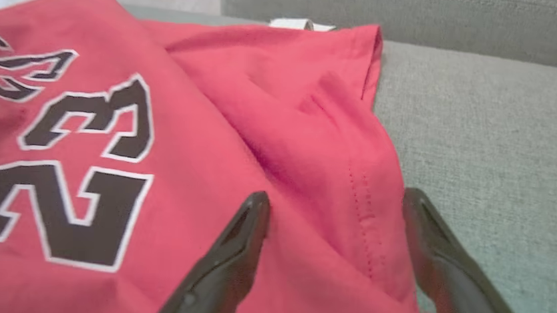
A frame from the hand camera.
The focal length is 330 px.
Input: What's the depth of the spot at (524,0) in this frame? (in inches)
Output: 10.2 inches
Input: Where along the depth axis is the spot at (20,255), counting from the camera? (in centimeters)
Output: 13.6 centimeters
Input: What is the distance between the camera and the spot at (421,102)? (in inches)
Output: 6.5 inches
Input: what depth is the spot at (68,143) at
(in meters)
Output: 0.169 meters
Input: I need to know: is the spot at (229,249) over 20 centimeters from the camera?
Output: no
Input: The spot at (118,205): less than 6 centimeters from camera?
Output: no
